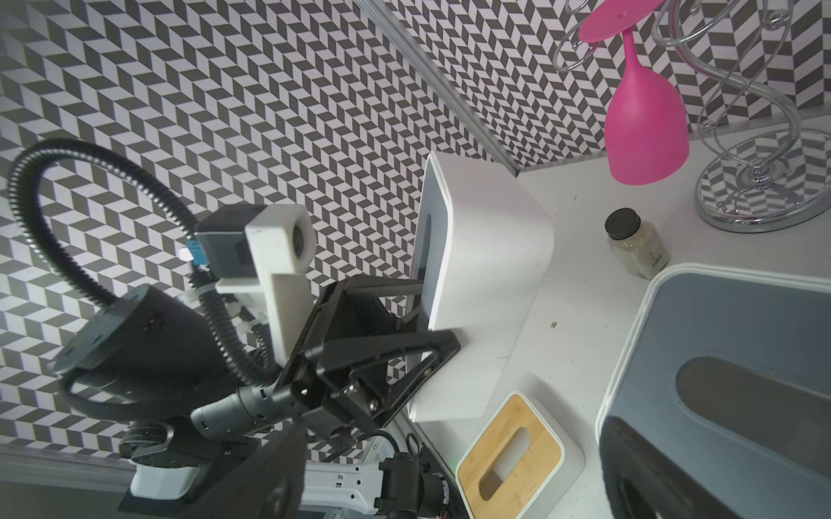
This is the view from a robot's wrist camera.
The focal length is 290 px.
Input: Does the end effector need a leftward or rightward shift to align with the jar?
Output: Right.
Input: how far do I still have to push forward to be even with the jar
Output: 0.322 m.
